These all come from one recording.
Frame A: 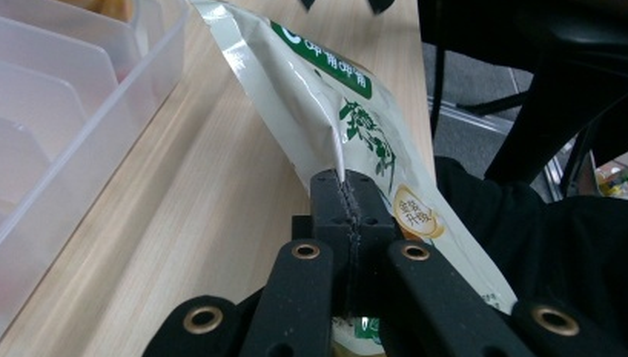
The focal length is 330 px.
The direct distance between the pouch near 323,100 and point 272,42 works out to 3 cm.
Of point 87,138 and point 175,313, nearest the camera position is point 175,313.
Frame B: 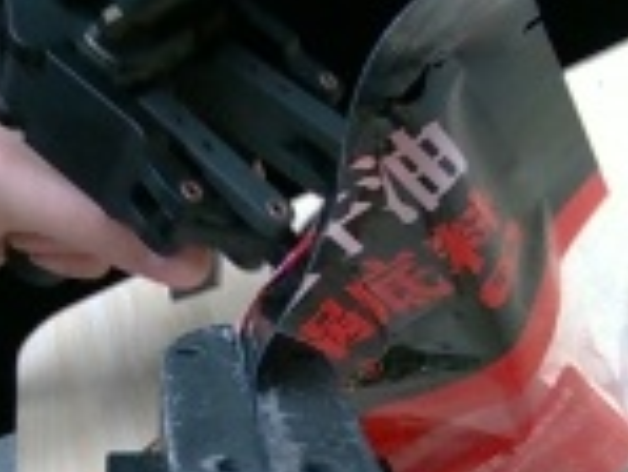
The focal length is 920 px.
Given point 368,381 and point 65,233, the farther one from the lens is point 65,233.
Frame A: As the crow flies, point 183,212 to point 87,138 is 6 cm.
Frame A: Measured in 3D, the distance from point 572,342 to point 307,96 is 10 cm.
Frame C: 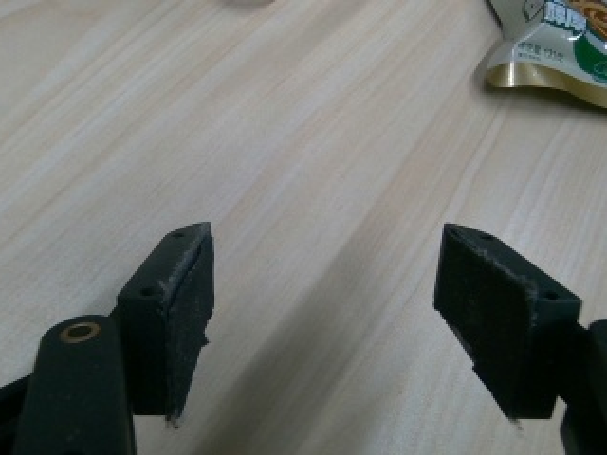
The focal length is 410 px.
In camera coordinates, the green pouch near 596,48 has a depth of 18 cm.
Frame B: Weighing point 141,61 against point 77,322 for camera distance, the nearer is point 141,61.
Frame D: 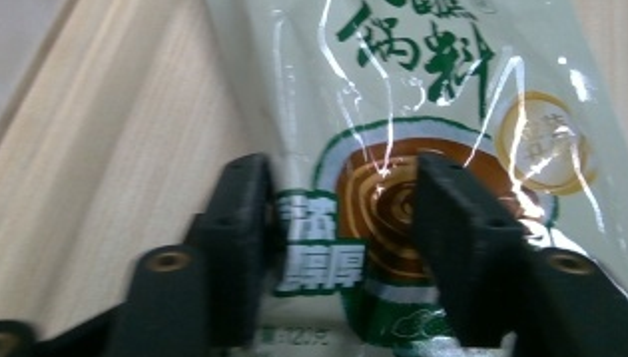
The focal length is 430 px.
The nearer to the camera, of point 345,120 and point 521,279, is point 521,279.
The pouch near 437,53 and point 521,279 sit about 6 cm from each other.
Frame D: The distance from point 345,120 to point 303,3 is 3 cm.
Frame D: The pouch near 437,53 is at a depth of 10 cm.
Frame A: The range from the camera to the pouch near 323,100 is 12 cm.
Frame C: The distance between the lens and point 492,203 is 16 cm.
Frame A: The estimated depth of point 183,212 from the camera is 18 cm.
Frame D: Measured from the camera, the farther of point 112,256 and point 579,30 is point 579,30.
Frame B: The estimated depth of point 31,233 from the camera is 27 cm.
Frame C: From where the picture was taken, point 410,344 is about 13 cm away.
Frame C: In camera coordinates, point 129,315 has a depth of 7 cm.
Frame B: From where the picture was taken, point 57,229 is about 26 cm away.
